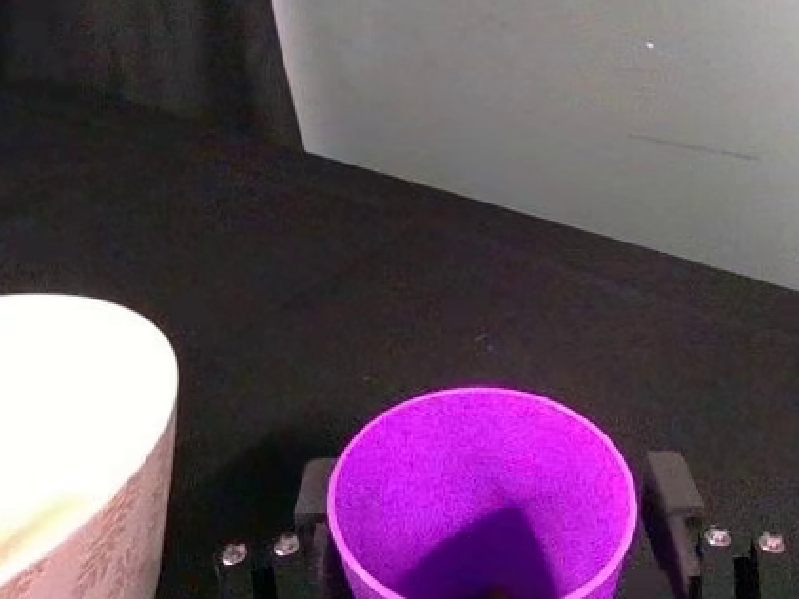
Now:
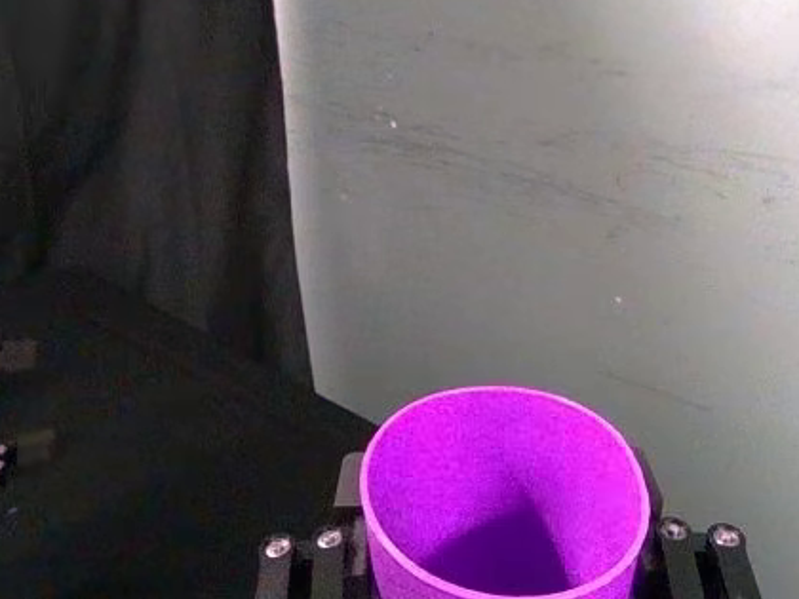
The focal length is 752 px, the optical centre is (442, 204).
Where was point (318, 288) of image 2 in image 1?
[311, 98]
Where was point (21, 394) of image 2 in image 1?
out of view
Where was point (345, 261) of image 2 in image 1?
[337, 61]
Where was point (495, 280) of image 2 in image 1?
[505, 49]
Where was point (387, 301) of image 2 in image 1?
[387, 98]
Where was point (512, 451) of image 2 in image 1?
moved
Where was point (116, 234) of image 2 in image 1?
[78, 41]
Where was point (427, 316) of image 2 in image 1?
[432, 107]
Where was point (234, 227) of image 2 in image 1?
[209, 26]
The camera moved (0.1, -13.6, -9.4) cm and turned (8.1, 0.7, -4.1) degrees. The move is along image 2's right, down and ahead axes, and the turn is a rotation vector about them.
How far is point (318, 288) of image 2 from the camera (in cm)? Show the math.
Same point in image 1: (311, 98)
Lens distortion: small
Without the rotation = (311, 98) rotated by (-8.1, -0.7, 4.1) degrees = (307, 195)
Shift in y = 195 - 288 = -93 px
Pixels from centre = 195 - 204 = -9 px
Depth = (focal length * move down - pixels from centre * move ahead) / shift = (752 * (-13.6) - (-9) * (-9.4)) / (-93) = (-10227.2 - 84.6) / (-93) = -10311.8 / (-93) = 110.9 cm
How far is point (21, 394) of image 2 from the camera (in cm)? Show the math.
Same point in image 1: out of view, so can't triangulate
Depth by eye ≈ 65.0 cm
